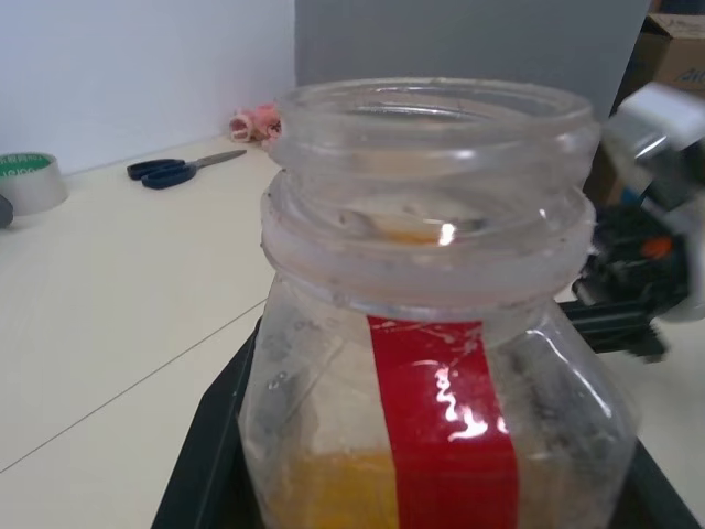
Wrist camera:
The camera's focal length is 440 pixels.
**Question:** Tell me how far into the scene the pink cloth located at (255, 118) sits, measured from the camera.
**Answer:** Roughly 73.1 cm.

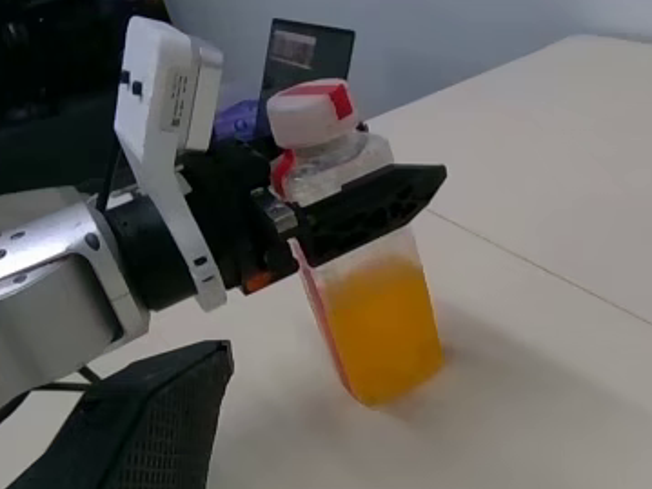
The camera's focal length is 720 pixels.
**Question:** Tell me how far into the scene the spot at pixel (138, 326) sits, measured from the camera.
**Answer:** Roughly 29.3 cm.

